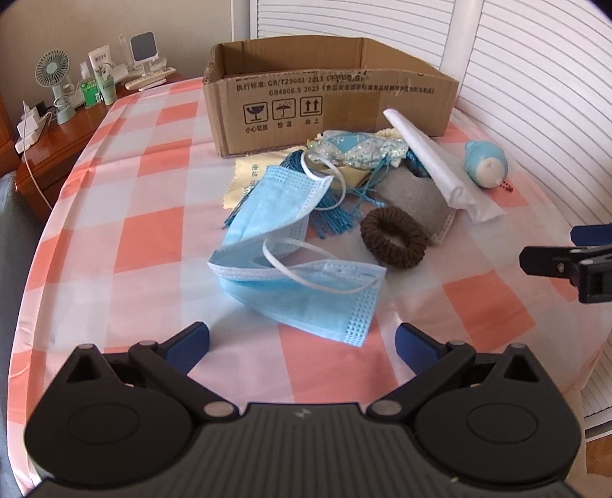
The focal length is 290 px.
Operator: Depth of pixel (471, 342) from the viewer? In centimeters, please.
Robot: 14.6
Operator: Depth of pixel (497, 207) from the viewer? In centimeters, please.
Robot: 21.5
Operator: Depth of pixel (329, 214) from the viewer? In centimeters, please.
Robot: 19.8
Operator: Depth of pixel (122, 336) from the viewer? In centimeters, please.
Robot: 14.5
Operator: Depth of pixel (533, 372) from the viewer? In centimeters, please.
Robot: 6.0
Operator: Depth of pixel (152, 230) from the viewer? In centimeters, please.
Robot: 19.6
